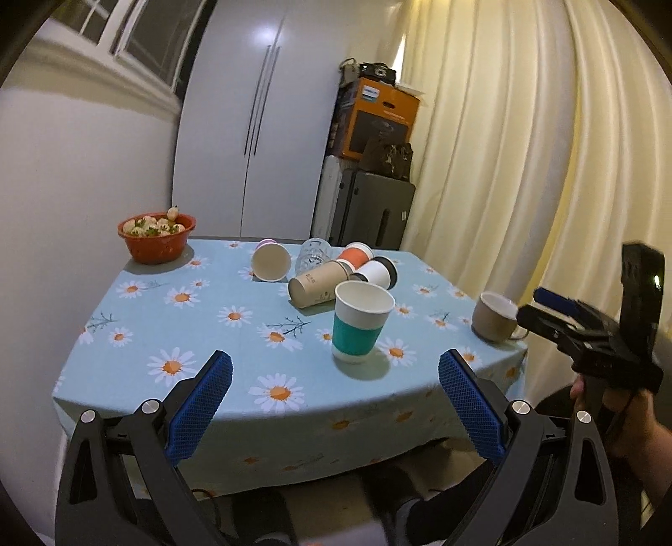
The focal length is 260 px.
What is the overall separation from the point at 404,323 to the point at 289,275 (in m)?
0.246

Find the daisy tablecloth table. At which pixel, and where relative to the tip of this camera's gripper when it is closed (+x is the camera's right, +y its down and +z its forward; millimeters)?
(201, 319), offset (-197, 22, 207)

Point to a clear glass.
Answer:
(312, 254)

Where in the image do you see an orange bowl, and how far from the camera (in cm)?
(156, 235), 39.3 cm

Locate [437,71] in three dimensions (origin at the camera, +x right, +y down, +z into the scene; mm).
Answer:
(633, -1327, 1154)

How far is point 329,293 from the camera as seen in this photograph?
0.426 m

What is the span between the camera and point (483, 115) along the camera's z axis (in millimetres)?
933

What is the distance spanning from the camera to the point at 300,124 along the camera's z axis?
1477 mm

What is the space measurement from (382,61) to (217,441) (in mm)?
2306

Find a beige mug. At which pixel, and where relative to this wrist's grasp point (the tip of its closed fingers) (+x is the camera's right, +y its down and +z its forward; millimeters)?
(493, 321), offset (286, 40, 278)

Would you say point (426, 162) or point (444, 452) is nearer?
point (444, 452)

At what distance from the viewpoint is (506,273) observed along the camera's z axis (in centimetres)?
89.3

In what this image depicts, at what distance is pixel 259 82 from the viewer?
1.241m

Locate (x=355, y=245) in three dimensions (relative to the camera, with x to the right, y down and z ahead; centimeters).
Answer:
(4.1, -7.6, 56.2)

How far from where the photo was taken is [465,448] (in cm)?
58.1

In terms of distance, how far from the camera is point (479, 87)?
2.935 feet

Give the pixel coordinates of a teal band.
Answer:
[355, 339]

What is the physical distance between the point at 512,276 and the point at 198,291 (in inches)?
40.61

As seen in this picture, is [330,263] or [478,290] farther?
[478,290]

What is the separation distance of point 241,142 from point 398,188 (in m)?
1.024

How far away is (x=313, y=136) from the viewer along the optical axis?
1.544 meters

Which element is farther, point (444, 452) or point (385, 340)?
point (444, 452)
